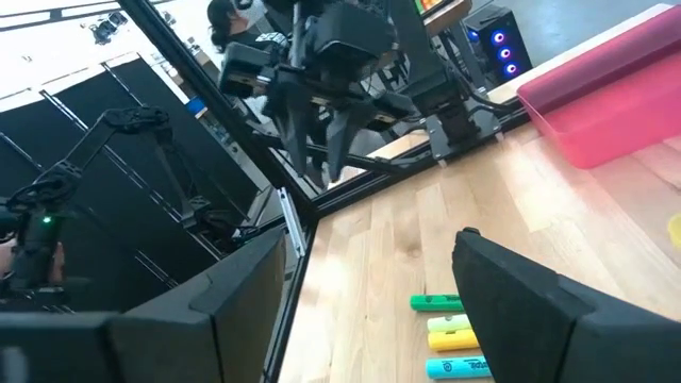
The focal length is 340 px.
Prompt: For the slowest grab of the yellow marker near column 460, row 339, should the gripper parked at the left or right edge of the picture be used? Return JSON.
Response: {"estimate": "left"}

Prompt: In the camera view, is neither 'the gripper is right of the blue marker near column 464, row 367' nor 'the blue marker near column 464, row 367 is left of the gripper' false? Return JSON.
Response: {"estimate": "no"}

Prompt: Which vertical edge of the picture, right or left, is nearest to the blue marker near column 464, row 367? Return JSON.
Response: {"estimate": "right"}

